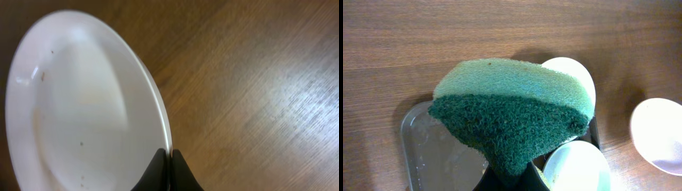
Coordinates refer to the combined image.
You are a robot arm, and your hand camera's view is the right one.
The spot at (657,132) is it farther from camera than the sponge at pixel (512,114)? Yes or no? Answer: Yes.
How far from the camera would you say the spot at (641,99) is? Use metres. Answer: I'd estimate 0.504 metres.
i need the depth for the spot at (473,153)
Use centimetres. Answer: Approximately 33.8 centimetres.
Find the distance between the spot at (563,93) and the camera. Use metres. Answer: 0.065 metres, roughly.
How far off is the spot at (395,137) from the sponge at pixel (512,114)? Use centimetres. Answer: Approximately 31.8 centimetres.
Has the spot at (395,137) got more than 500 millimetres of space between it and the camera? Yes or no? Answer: No.
